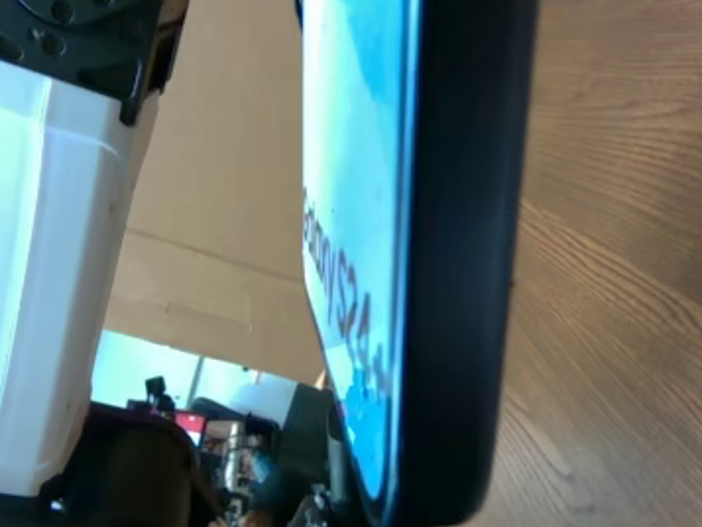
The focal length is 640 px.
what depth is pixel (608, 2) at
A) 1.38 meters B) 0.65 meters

B

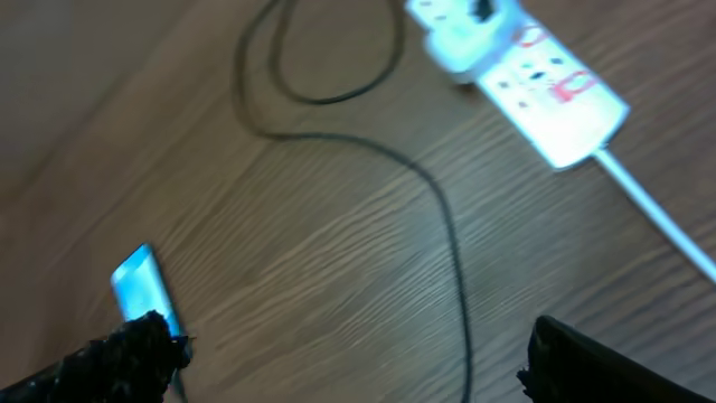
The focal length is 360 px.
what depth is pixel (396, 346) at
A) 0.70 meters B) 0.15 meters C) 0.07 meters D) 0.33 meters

D

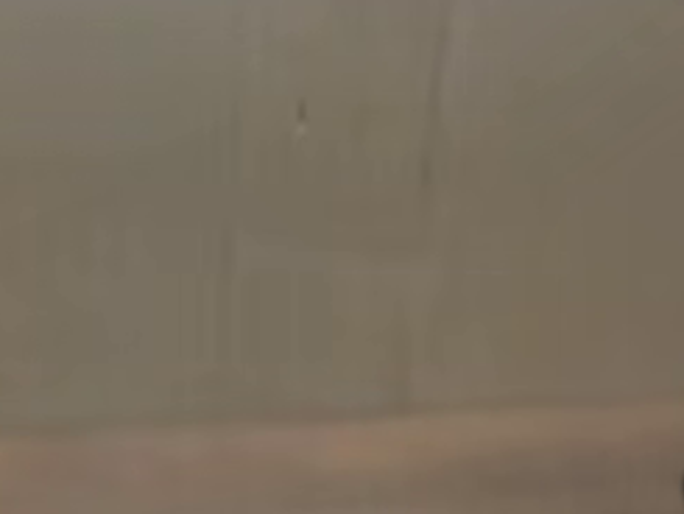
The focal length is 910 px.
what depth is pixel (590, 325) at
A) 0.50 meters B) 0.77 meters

B

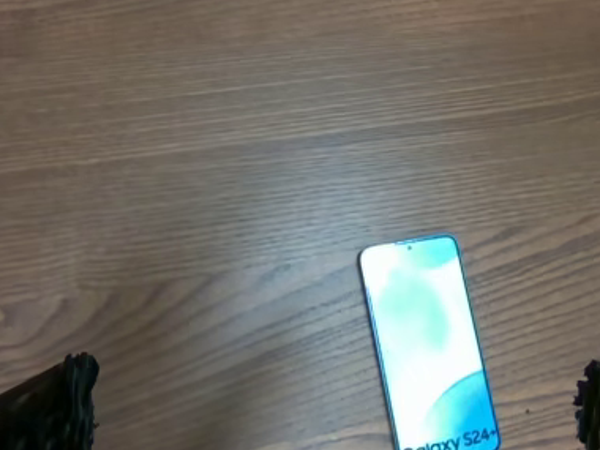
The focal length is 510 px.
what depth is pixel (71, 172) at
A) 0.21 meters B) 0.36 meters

B

